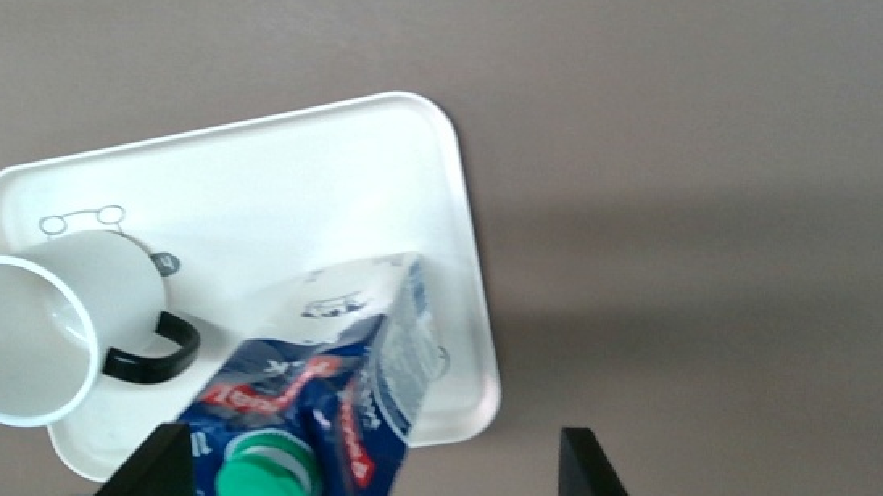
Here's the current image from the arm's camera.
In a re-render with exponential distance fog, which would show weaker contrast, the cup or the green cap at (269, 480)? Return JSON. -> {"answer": "the cup"}
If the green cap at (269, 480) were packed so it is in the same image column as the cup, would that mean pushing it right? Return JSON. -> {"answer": "no"}
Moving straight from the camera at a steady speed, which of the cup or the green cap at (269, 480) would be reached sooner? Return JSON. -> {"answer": "the green cap"}
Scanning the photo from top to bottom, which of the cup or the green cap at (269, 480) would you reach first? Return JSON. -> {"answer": "the cup"}
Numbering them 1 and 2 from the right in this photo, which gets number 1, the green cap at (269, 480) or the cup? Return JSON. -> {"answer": "the green cap"}
